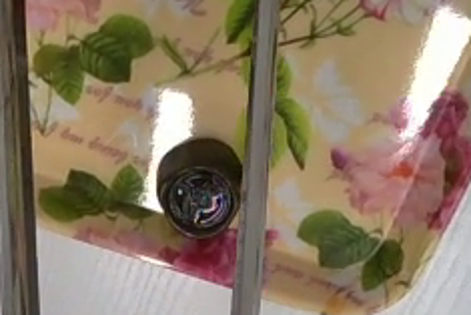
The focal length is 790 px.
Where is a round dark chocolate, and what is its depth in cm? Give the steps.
Position in the image: (201, 175)
Endpoints: (200, 139), (200, 237)
Size in the image = 237 - 139 = 98 px
True size ≈ 2.9 cm
Distance = focal length * true size / size in the image = 790 * 2.9 / 98 = 23.4 cm
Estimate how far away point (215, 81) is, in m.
0.229
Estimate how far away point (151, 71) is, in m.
0.230
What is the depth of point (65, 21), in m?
0.227
